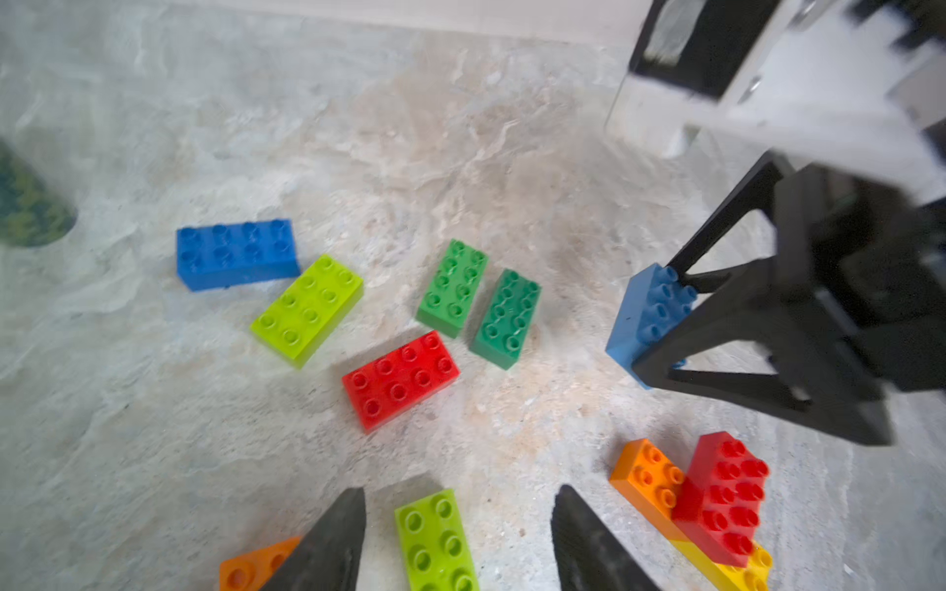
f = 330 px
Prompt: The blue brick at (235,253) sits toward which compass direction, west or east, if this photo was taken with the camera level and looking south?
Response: East

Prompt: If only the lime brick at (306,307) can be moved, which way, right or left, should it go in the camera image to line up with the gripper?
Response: Right

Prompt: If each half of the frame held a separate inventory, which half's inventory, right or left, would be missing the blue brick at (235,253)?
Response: Right

